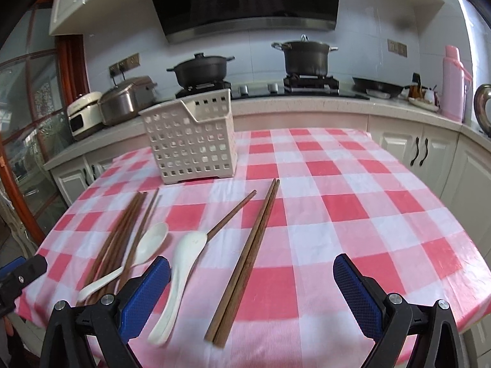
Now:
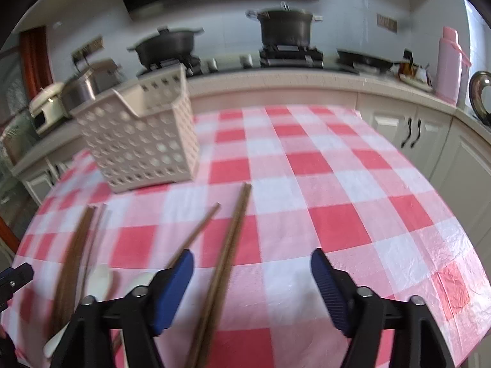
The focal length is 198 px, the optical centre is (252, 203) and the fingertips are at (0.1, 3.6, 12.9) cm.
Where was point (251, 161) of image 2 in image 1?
[278, 165]
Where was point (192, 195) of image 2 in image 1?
[233, 185]
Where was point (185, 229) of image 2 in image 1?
[229, 205]
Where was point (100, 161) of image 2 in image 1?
[159, 155]
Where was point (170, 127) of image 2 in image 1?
[221, 132]
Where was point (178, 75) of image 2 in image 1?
[226, 95]
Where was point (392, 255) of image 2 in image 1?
[386, 226]
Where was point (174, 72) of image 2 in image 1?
[222, 93]
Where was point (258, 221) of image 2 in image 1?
[284, 201]
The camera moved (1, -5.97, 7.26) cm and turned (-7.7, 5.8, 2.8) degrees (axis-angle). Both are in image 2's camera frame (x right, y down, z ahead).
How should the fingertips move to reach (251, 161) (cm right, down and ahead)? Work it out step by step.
Same point in image 1: (278, 165)
Lens distortion: small
Corrected for the turn = (278, 165) rotated by (7.7, -5.8, -2.8) degrees = (256, 136)
Shift in y = 136 − 161 = -25 px
Pixels from centre = 136 − 203 = -67 px
Depth = (focal length × move down − pixels from centre × move ahead) ÷ shift = (198 × (-5.97) − (-67) × 7.26) ÷ (-25) = (-1182.06 − (-486.42)) ÷ (-25) = -695.64 ÷ (-25) = 27.8 cm
Right of the camera = (x − centre x) × depth ÷ focal length = (251 − 252) × 27.8 ÷ 198 = -0.1 cm
Down from the camera = (y − centre y) × depth ÷ focal length = (161 − 203) × 27.8 ÷ 198 = -5.9 cm
Offset = (right, down, depth) − fingertips = (-0.1, -5.9, 27.8) − (0.1, 3.6, 12.9) = (-0.2, -9.5, 14.9) cm
Between the fingers? no
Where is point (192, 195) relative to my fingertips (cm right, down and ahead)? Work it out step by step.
Same point in image 1: (233, 185)
Lens distortion: small
Corrected for the turn = (233, 185) rotated by (7.7, -5.8, -2.8) degrees = (210, 159)
Shift in y = 159 − 195 = -36 px
Pixels from centre = 159 − 203 = -44 px
Depth = (focal length × move down − pixels from centre × move ahead) ÷ shift = (198 × (-5.97) − (-44) × 7.26) ÷ (-36) = (-1182.06 − (-319.44)) ÷ (-36) = -862.62 ÷ (-36) = 24.0 cm
Right of the camera ≈ -7.5 cm
Down from the camera ≈ -1.0 cm
Offset = (right, down, depth) − fingertips = (-7.5, -1.0, 24.0) − (0.1, 3.6, 12.9) = (-7.6, -4.6, 11.1) cm
Between the fingers? no
